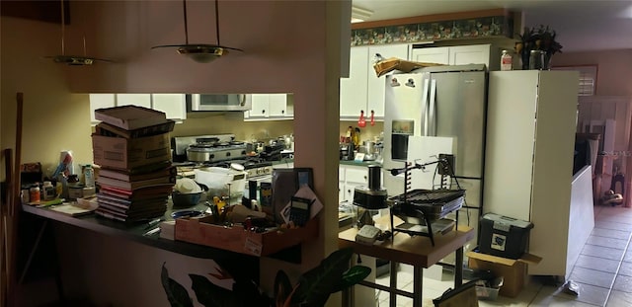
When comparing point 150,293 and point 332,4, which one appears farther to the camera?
point 150,293

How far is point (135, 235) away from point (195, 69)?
0.85 m

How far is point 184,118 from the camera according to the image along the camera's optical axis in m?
4.27

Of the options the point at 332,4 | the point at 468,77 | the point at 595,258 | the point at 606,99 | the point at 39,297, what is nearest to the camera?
the point at 332,4

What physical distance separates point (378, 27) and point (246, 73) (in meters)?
3.40

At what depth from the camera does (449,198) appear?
2.40 meters

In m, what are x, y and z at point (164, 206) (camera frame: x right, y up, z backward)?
(-0.79, -0.28, -2.53)

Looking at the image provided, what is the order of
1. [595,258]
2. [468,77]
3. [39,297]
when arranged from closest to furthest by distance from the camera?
[39,297] → [468,77] → [595,258]

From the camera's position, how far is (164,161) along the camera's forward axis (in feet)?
8.07

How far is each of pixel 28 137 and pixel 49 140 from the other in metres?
0.12

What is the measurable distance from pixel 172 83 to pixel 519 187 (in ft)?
9.77

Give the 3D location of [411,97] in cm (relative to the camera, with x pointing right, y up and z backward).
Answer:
(87, 51, -443)

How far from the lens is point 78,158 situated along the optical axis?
10.3 feet

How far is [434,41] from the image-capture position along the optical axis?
5.03 metres

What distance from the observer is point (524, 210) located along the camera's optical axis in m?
4.09

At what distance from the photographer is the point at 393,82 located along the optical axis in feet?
14.7

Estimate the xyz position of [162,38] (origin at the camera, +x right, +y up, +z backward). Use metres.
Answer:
(-0.81, 0.60, -2.56)

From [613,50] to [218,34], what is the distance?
7.39 metres

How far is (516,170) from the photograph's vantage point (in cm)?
407

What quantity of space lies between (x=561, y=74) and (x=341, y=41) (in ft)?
8.55

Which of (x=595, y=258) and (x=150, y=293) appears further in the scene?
(x=595, y=258)

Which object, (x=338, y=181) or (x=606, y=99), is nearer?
(x=338, y=181)

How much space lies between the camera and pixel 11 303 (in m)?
2.75
